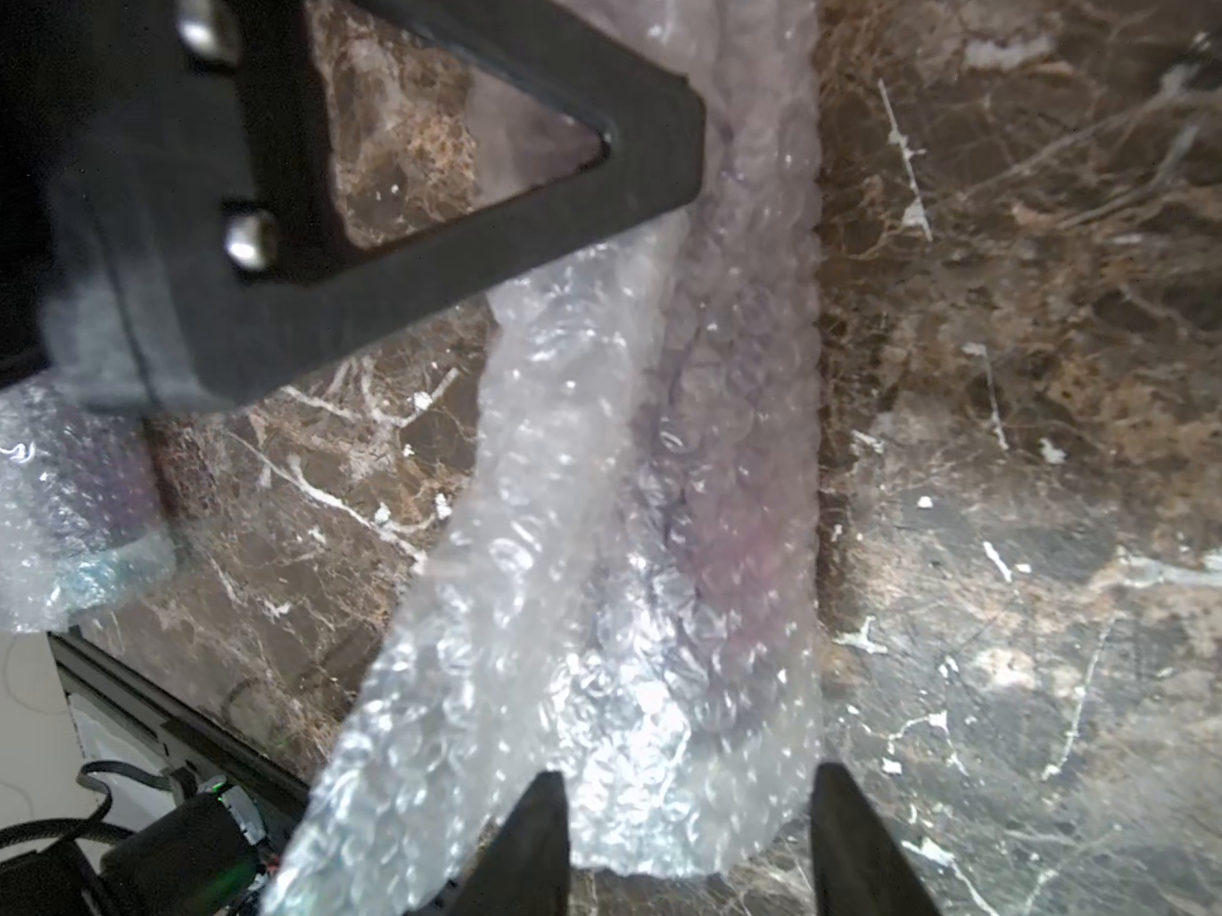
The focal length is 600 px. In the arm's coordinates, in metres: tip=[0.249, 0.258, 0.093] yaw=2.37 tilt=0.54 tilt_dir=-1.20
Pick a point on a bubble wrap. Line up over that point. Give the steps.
Bubble wrap: at (41, 471)
Spot straight below the gripper: (837, 584)
Gap right in the picture ~ -0.387 m
Gap up in the picture ~ -0.008 m, after correcting for the viewing angle (in raw pixels, the point is above the landing spot)
Picture right, in the arm's axes = (cos(yaw), sin(yaw)) = (cos(2.37), sin(2.37)) = (-0.717, 0.697)
Picture up, in the arm's axes = (-sin(yaw), cos(yaw)) = (-0.697, -0.717)
Move = gap right * picture right + gap up * picture up = -0.387 * (-0.717, 0.697) + (-0.008) * (-0.697, -0.717) = (0.283, -0.264) m
Target = tip + move = (0.249, 0.258) + (0.283, -0.264) = (0.532, -0.006) m
Distance to move = sqrt(0.283**2 + (-0.264)**2) = 0.387 m
Already lined up (within 0.02 m)? 0.387 >= 0.02, so no
